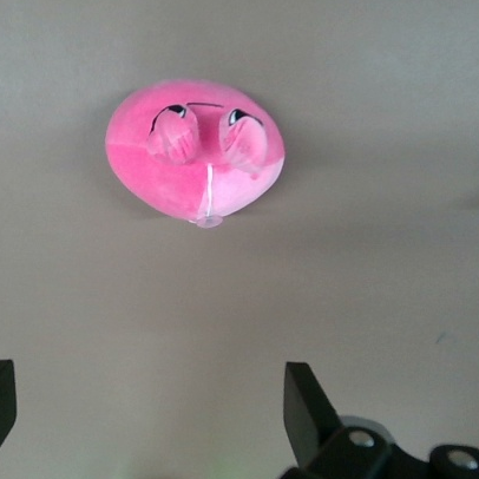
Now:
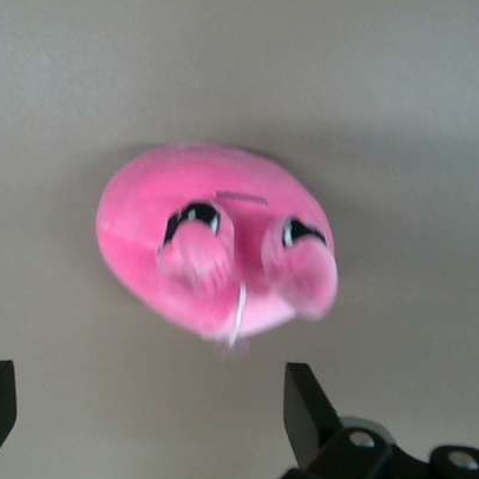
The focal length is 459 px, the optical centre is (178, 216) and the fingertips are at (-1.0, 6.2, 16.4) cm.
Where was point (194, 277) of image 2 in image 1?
[169, 149]
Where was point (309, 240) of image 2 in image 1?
[244, 119]
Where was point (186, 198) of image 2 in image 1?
[165, 106]
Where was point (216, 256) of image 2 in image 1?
[182, 131]
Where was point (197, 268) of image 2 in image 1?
[171, 140]
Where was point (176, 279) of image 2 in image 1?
[159, 156]
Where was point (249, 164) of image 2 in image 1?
[212, 86]
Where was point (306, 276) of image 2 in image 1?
[244, 141]
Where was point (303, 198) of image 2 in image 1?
[253, 106]
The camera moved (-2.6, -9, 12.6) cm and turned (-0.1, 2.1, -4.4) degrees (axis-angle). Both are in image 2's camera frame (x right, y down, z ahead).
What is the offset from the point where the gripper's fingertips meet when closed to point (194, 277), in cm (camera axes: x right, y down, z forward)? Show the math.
In image 1: (169, 149)
Lens distortion: small
Corrected for the turn = (169, 149) rotated by (0.1, -2.1, 4.4) degrees = (157, 147)
Shift in y = 147 − 277 = -130 px
Pixels from centre = 147 − 216 = -69 px
Depth = (focal length × move down − pixels from centre × move ahead) / shift = (459 × (-9) − (-69) × 12.6) / (-130) = (-4131 − (-869.4)) / (-130) = -3261.6 / (-130) = 25.1 cm
Right of the camera = (x − centre x) × depth / focal length = (194 − 178) × 25.1 / 459 = 0.9 cm
Down from the camera = (y − centre y) × depth / focal length = (277 − 216) × 25.1 / 459 = 3.3 cm
From the fingertips = (right, down, depth) − fingertips = (0.9, 3.3, 25.1) − (-1.0, 6.2, 16.4) = (1.9, -2.9, 8.7) cm
Would closing now pinch that exact spot? no
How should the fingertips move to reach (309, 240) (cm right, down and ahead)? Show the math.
In image 1: (244, 119)
Lens distortion: small
Corrected for the turn = (244, 119) rotated by (0.1, -2.1, 4.4) degrees = (234, 123)
Shift in y = 123 − 240 = -117 px
Pixels from centre = 123 − 216 = -93 px
Depth = (focal length × move down − pixels from centre × move ahead) / shift = (459 × (-9) − (-93) × 12.6) / (-117) = (-4131 − (-1171.8)) / (-117) = -2959.2 / (-117) = 25.3 cm
Right of the camera = (x − centre x) × depth / focal length = (309 − 178) × 25.3 / 459 = 7.2 cm
Down from the camera = (y − centre y) × depth / focal length = (240 − 216) × 25.3 / 459 = 1.3 cm
From the fingertips = (right, down, depth) − fingertips = (7.2, 1.3, 25.3) − (-1.0, 6.2, 16.4) = (8.2, -4.9, 8.9) cm
Would closing now pinch that exact spot? no
